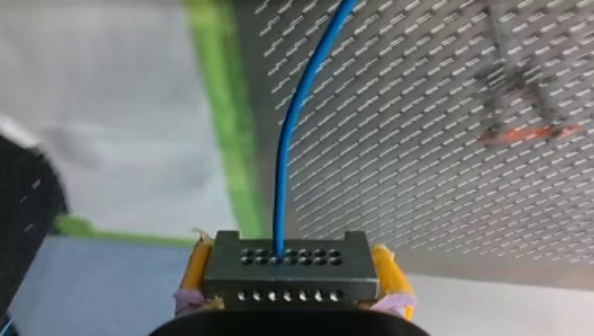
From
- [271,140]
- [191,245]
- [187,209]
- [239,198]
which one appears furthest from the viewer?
[191,245]

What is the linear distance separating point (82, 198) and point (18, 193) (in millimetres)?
81

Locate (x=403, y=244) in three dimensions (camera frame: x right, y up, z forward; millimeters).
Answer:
(130, -93, 575)

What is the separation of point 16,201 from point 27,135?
0.083 metres

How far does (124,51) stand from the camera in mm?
446

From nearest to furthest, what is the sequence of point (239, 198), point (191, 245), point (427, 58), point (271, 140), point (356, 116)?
point (427, 58) < point (356, 116) < point (271, 140) < point (239, 198) < point (191, 245)

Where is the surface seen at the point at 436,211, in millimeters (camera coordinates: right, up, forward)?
(153, -48, 522)

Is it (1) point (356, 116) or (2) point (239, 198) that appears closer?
(1) point (356, 116)

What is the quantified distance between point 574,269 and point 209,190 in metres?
0.435

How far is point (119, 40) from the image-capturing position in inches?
17.25

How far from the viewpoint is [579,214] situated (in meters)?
0.486

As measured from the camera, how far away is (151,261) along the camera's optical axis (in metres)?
0.740

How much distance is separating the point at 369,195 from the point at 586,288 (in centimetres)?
29.1

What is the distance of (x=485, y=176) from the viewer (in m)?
0.472

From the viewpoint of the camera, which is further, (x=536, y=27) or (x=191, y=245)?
(x=191, y=245)

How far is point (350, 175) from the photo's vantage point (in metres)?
0.507

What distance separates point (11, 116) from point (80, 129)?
0.085 metres

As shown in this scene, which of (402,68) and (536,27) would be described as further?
(402,68)

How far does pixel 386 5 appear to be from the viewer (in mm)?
366

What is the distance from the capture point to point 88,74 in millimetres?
477

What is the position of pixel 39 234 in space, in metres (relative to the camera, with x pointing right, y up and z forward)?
(-0.324, -0.084, 0.587)

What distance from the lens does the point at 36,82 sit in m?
0.498

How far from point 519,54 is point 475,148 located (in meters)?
0.101
